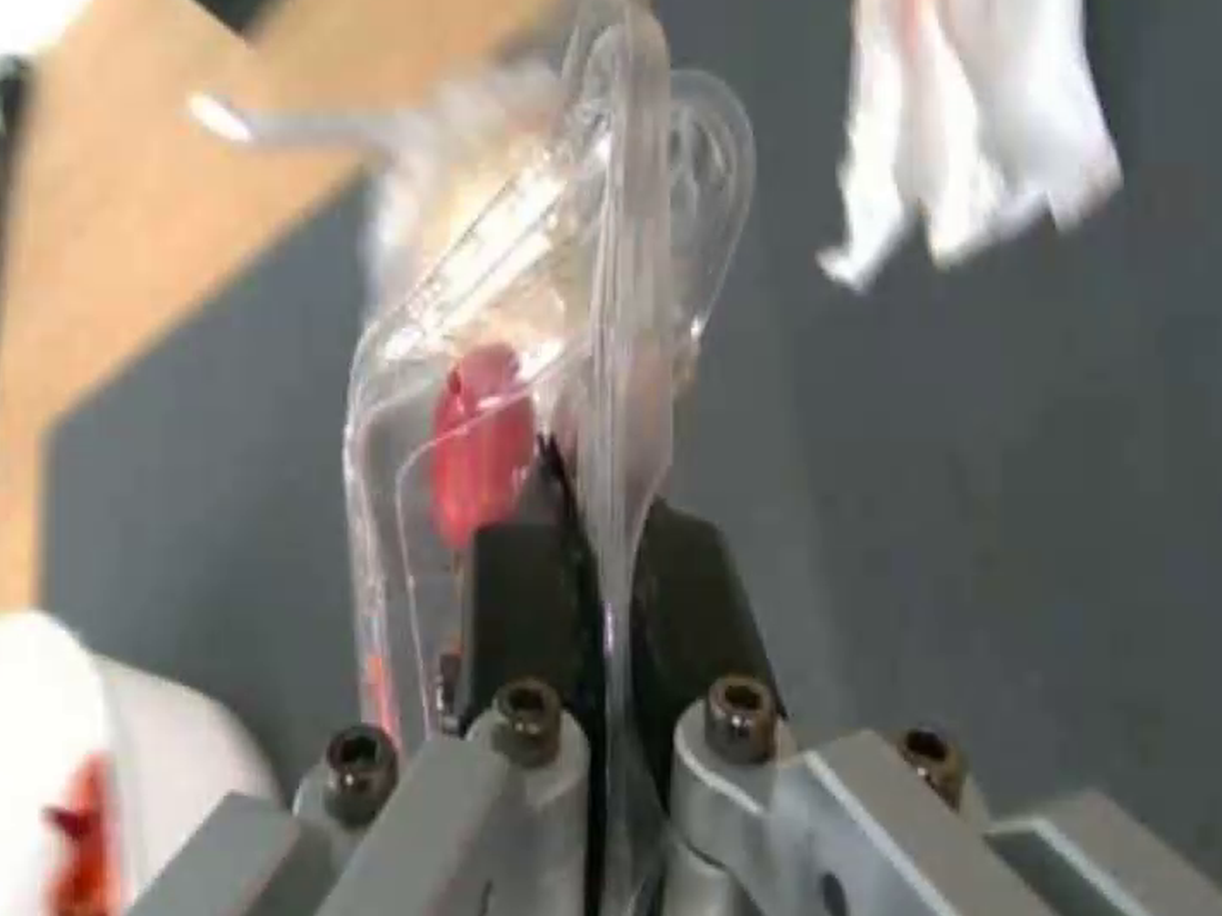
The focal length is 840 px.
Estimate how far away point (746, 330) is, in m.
0.272
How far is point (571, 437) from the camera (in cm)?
13.2
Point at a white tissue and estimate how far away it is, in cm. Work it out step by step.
Pixel: (978, 131)
Edge pixels: (851, 88), (1093, 88)
Size in the image = 1093 - 851 = 242 px
Actual size ≈ 6.2 cm
Distance from the camera = focal length · actual size / size in the image = 840 · 6.2 / 242 = 21.5 cm
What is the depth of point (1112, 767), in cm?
20.1
